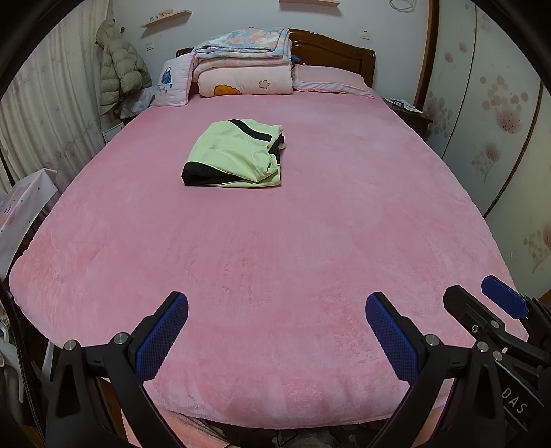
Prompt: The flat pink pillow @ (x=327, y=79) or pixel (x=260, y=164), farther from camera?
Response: flat pink pillow @ (x=327, y=79)

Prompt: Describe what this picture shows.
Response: A wide-angle view of a bedroom from above a large piece of furniture with a pink cover, with black and blue gripper fingers in the foreground.

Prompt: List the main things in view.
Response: Bed, pillows, folded bedding, green garment, hanging jacket, curtain, wardrobe, gripper fingers

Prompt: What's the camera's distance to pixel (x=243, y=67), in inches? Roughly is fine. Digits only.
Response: 40

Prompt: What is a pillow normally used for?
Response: It supports a person's head while they sleep or rest.

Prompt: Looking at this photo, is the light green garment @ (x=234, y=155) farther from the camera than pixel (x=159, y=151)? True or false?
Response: false

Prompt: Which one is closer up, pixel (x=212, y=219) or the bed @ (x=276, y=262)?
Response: bed @ (x=276, y=262)

